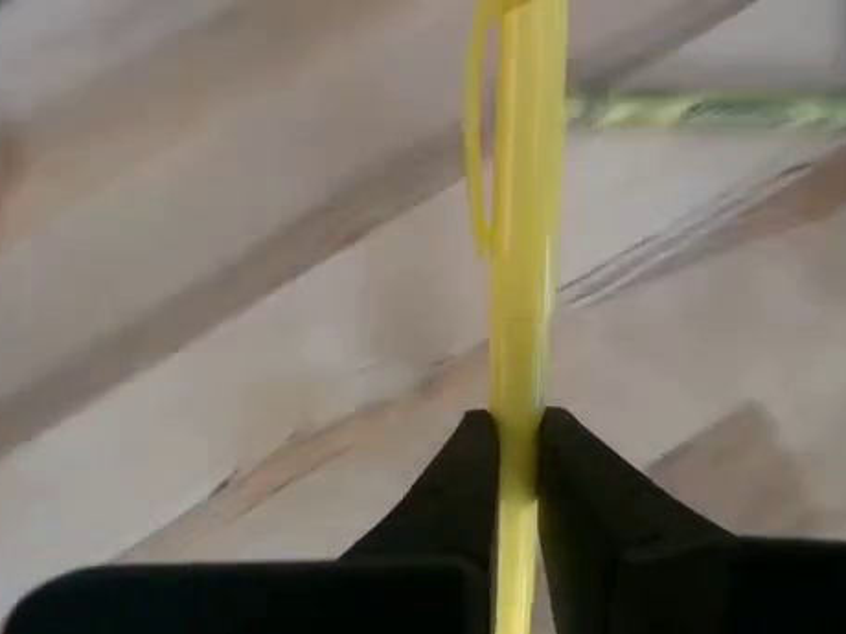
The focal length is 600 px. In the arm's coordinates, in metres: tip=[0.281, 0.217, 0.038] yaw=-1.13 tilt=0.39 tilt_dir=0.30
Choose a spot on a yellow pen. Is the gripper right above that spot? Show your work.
Yellow pen: pixel (521, 221)
Spot straight below the gripper: (486, 408)
Offset right in the picture ≈ -0.001 m
Offset up in the picture ≈ 0.036 m
Picture right, in the arm's axes = (cos(yaw), sin(yaw)) = (cos(-1.13), sin(-1.13)) = (0.427, -0.904)
Picture up, in the arm's axes = (-sin(yaw), cos(yaw)) = (0.904, 0.427)
Move = offset right · picture right + offset up · picture up = -0.001 · (0.427, -0.904) + 0.036 · (0.904, 0.427) = (0.032, 0.016) m
New position = tip + move = (0.281, 0.217) + (0.032, 0.016) = (0.313, 0.233) m
Length of the move = √(0.032² + 0.016²) = 0.036 m
Lined up (within 0.02 m)? 0.036 ≥ 0.02, so no
